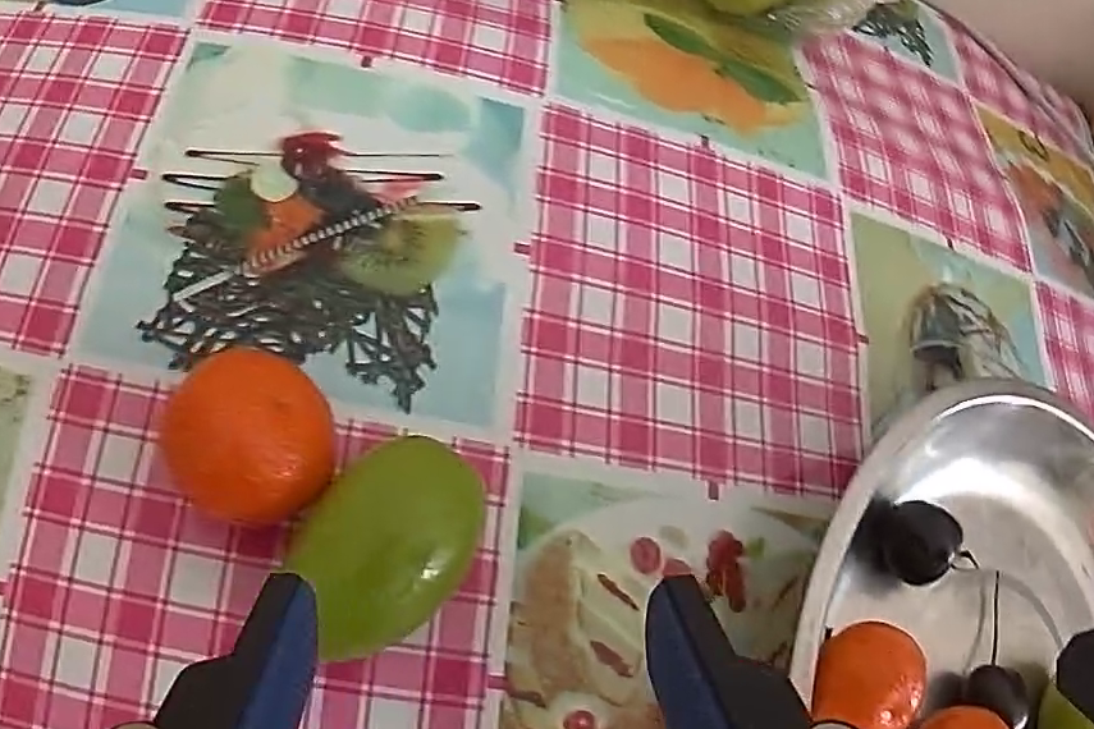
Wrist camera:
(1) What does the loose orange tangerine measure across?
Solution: Approximately 40 mm.
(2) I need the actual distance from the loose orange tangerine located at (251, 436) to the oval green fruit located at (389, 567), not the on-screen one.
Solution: Looks like 40 mm.
